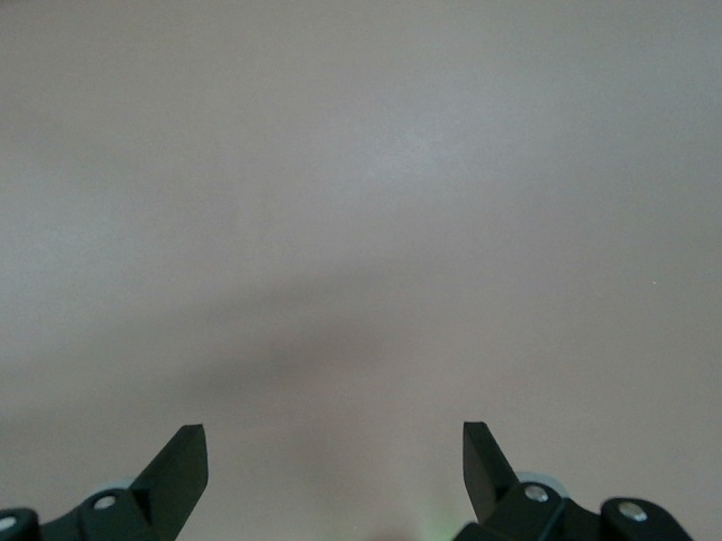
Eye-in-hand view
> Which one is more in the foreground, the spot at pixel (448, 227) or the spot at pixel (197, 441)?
the spot at pixel (197, 441)
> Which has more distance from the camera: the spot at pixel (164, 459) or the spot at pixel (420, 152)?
the spot at pixel (420, 152)
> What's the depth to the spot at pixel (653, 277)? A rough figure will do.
63 centimetres
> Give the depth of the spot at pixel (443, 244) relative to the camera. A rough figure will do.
62 centimetres
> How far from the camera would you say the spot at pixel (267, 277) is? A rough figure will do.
63 centimetres
